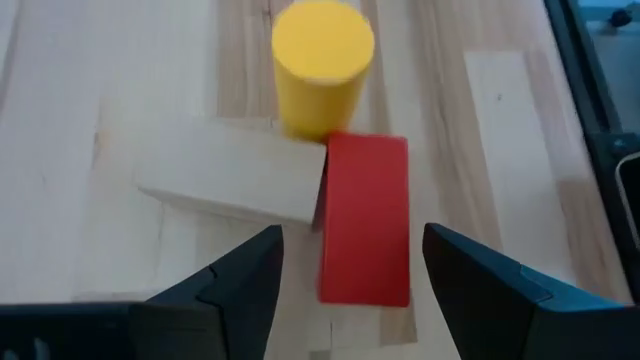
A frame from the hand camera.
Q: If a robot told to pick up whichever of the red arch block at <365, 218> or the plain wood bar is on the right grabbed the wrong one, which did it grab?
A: the plain wood bar
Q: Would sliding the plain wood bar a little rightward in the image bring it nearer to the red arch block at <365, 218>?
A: yes
